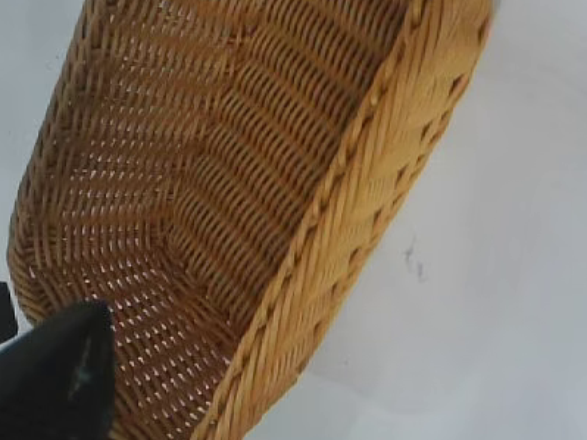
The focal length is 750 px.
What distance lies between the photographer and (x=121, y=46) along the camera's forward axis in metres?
0.372

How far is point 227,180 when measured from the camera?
1.336 feet

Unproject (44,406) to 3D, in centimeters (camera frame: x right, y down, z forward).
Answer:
(-3.1, 2.3, 10.1)

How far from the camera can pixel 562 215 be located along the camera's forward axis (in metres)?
0.287

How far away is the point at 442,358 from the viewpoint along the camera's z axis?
0.325 meters

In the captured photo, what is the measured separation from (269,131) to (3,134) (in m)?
0.264

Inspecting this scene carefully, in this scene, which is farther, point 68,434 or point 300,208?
point 300,208

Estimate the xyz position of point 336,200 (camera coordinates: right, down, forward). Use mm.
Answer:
(15, -7, 263)

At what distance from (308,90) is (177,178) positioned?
10.3 centimetres

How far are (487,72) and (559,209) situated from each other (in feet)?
0.214

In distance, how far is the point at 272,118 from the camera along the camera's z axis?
15.15 inches

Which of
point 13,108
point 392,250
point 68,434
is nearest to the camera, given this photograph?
point 68,434

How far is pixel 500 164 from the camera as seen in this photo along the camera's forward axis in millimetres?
304

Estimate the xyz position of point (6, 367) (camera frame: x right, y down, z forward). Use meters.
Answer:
(-0.035, 0.018, 0.101)

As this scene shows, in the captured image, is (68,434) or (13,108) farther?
(13,108)

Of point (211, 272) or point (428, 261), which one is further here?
point (211, 272)

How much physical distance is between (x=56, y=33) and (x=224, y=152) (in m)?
0.189

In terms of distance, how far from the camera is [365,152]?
0.255m

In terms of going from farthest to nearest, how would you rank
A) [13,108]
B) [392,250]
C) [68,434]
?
[13,108] > [392,250] > [68,434]

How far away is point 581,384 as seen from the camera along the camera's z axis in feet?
0.931

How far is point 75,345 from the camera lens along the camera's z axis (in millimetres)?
109

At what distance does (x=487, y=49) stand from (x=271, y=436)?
218mm

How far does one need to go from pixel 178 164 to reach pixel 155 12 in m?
0.089
